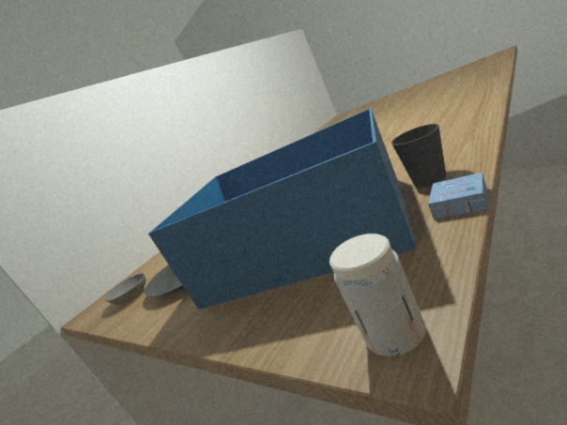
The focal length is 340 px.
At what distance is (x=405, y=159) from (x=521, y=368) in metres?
1.04

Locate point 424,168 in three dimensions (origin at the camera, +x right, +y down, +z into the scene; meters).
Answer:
(0.266, -0.083, 0.638)

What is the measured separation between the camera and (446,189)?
547mm

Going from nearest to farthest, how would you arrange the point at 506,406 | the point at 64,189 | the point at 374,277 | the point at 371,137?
the point at 374,277 → the point at 371,137 → the point at 64,189 → the point at 506,406

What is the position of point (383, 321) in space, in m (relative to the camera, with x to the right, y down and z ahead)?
(0.095, 0.104, 0.321)

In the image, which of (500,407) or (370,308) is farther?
(500,407)

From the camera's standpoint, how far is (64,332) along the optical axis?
35.51 inches

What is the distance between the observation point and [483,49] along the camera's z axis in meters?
2.19

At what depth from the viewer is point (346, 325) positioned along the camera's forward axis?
415mm

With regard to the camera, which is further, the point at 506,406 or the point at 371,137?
the point at 506,406

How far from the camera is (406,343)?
13.00 inches

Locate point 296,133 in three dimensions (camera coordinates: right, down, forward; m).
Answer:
(0.069, -0.423, 1.824)

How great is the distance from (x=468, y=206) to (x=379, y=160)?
171mm

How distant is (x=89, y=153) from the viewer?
102.0 cm

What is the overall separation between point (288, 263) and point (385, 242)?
0.811 ft

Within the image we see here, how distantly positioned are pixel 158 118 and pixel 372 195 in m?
0.98

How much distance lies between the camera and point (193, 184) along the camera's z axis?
1283 millimetres

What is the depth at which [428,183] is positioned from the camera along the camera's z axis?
653mm

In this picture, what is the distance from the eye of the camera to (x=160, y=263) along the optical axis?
39.77 inches

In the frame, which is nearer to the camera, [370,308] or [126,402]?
[370,308]

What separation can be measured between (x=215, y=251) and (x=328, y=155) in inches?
13.67

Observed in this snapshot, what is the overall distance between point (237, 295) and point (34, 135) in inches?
29.93

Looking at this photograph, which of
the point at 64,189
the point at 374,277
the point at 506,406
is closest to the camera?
the point at 374,277
